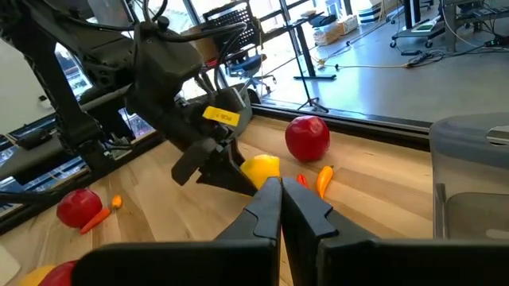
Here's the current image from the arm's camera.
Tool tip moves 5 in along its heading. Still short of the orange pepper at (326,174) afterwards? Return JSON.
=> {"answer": true}
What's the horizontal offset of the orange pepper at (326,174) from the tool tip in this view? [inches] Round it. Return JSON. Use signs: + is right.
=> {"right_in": 3}
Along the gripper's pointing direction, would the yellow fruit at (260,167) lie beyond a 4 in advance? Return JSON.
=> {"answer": true}
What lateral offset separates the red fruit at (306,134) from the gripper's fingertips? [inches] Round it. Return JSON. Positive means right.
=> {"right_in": 2}
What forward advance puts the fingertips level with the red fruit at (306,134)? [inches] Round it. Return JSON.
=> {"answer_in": 10}
